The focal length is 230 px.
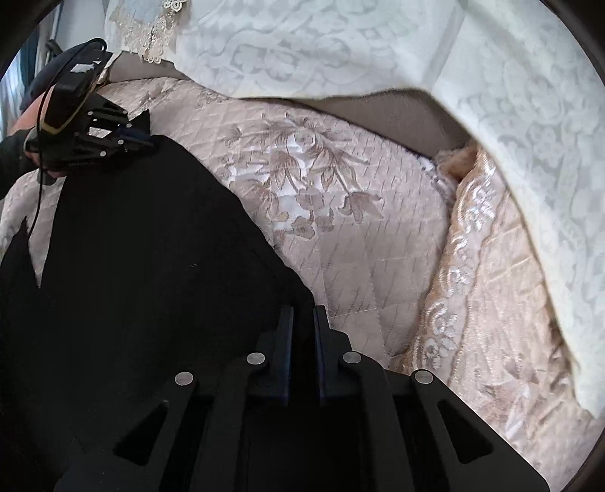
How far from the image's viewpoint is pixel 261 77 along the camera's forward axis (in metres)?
0.215

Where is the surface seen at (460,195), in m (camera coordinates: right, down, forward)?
(0.121, -0.044, 0.141)

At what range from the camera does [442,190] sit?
0.571ft

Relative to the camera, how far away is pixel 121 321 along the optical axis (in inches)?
4.59

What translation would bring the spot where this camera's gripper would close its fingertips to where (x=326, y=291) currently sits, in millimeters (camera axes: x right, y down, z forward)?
(14, -15, 3)

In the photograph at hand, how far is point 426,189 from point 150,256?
224mm

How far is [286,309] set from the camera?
11.5 cm

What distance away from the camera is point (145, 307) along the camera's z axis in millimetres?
122

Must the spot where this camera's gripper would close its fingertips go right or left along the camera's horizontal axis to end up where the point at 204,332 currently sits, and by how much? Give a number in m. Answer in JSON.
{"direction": "left", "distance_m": 0.055}

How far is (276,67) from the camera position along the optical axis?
0.196 m

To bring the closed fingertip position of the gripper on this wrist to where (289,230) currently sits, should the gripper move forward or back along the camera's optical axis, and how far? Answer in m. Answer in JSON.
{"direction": "forward", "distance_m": 0.022}

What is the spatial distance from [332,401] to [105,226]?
21.8cm

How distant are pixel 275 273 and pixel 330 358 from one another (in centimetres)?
6.5

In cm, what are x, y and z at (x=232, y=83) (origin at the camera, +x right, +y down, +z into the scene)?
(-9.1, -22.7, 24.0)

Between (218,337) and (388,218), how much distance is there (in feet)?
0.445

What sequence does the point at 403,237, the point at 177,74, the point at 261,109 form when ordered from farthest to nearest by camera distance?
the point at 177,74, the point at 261,109, the point at 403,237

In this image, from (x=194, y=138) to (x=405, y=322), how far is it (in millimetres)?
252

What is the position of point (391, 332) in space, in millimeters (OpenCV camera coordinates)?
(52, 45, 121)

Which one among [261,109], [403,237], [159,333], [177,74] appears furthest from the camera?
[177,74]

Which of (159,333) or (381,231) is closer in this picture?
(159,333)

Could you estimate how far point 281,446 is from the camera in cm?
8.8

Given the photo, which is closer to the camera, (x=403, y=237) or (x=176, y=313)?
(x=176, y=313)

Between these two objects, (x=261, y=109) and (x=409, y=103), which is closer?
(x=409, y=103)

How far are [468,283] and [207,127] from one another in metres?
0.284

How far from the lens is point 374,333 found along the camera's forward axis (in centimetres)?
12.1

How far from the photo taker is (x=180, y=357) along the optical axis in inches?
4.33

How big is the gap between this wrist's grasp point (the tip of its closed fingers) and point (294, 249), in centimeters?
4.3
